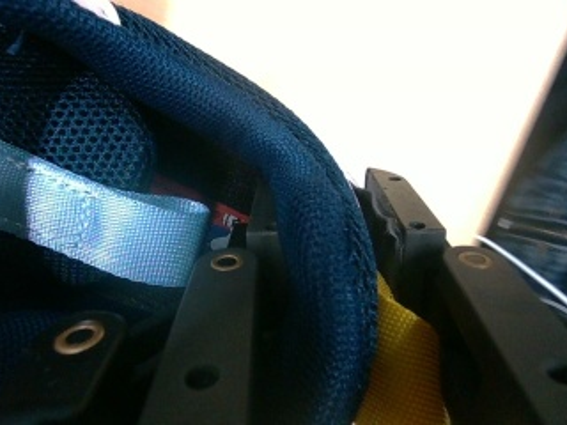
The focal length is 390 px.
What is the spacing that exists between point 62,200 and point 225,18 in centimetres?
11.2

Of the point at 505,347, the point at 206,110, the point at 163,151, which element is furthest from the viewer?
the point at 163,151

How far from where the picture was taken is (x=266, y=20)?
168mm

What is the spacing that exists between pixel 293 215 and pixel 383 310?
0.03 meters

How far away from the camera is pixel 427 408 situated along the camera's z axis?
0.224ft

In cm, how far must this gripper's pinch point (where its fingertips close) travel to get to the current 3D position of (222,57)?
9.6

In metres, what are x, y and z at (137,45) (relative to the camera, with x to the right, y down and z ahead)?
(-0.030, -0.034, 0.079)

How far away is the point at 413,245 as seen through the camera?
0.08 metres

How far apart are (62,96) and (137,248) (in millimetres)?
40

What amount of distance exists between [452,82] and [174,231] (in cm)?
14.6

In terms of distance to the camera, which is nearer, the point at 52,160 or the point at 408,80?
the point at 52,160

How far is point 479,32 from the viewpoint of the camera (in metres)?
0.17

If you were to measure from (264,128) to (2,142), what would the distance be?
0.206 ft

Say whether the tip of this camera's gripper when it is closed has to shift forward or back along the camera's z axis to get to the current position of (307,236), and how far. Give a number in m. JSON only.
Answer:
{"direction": "back", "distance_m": 0.033}

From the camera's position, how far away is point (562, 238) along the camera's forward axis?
195 mm

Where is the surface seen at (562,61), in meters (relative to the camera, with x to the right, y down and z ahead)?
(0.134, -0.073, 0.176)

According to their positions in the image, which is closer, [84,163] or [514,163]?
[84,163]

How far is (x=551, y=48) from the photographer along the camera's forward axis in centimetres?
17.4

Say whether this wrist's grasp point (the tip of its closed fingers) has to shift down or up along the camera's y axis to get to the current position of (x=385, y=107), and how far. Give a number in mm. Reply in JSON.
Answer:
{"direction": "up", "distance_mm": 44}

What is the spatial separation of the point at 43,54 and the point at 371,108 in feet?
0.42

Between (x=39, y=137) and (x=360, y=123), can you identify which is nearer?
(x=39, y=137)

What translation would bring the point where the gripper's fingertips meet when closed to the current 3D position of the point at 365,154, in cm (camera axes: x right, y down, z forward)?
(2.8, -2.2, 7.0)

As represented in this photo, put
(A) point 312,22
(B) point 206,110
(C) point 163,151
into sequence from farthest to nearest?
1. (A) point 312,22
2. (C) point 163,151
3. (B) point 206,110

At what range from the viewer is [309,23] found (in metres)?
0.17

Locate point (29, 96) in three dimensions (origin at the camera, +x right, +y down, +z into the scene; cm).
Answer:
(-5.9, -2.7, 9.3)

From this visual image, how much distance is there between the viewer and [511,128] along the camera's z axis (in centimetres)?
17.7

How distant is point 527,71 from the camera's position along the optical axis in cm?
17.5
